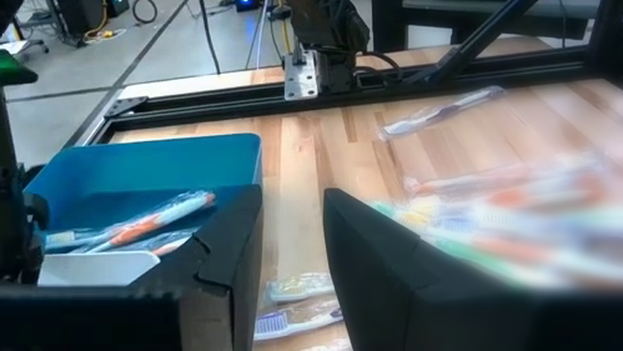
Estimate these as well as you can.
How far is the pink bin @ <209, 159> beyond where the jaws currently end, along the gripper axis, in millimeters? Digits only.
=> 331
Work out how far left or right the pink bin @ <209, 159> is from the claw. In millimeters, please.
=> left 65
